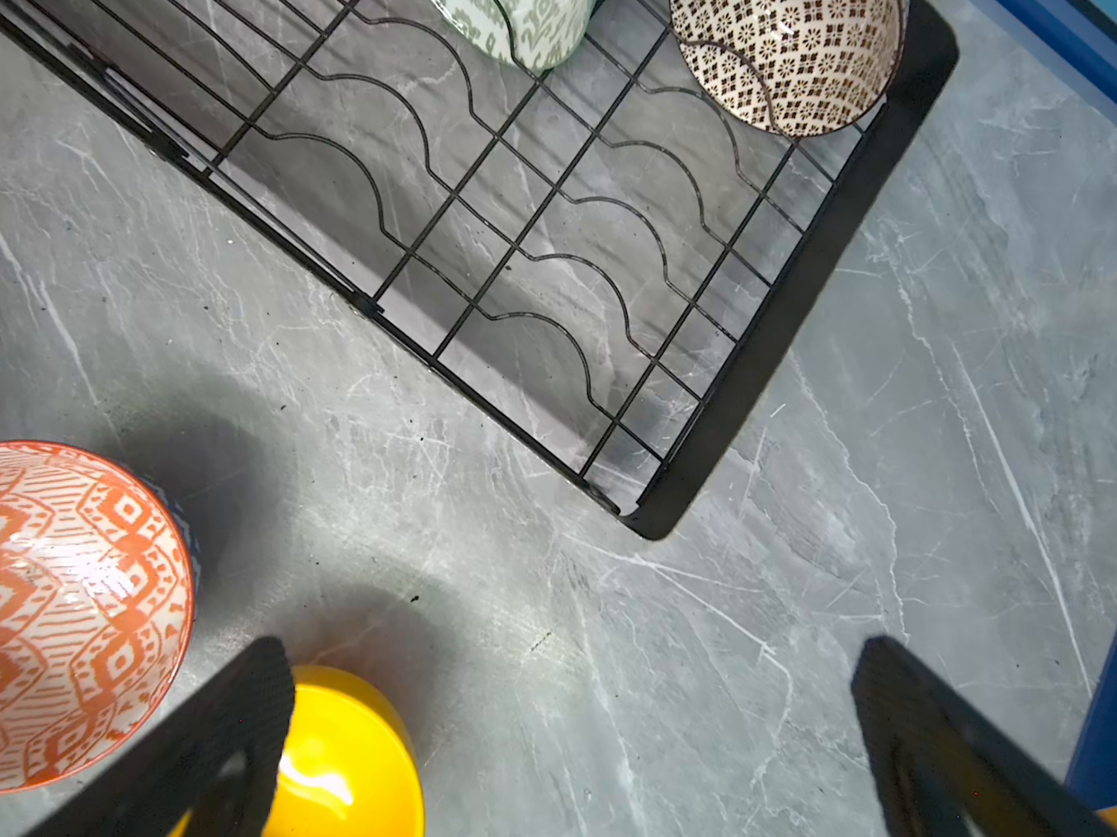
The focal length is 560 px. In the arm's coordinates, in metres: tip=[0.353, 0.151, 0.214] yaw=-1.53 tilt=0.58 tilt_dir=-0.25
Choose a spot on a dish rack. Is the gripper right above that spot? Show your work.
Dish rack: pixel (667, 504)
Spot straight below the gripper: (504, 485)
Error right in the picture: about 0.069 m
Error up in the picture: about -0.002 m
Picture right, in the arm's axes = (cos(yaw), sin(yaw)) = (cos(-1.53), sin(-1.53)) = (0.041, -0.999)
Picture up, in the arm's axes = (-sin(yaw), cos(yaw)) = (0.999, 0.041)
Move = error right * picture right + error up * picture up = 0.069 * (0.041, -0.999) + (-0.002) * (0.999, 0.041) = (0.001, -0.069) m
Goal = tip + move = (0.353, 0.151) + (0.001, -0.069) = (0.354, 0.082) m
Distance to move = sqrt(0.001^2 + (-0.069)^2) = 0.069 m
Lined up (within 0.02 m)? 0.069 >= 0.02, so no
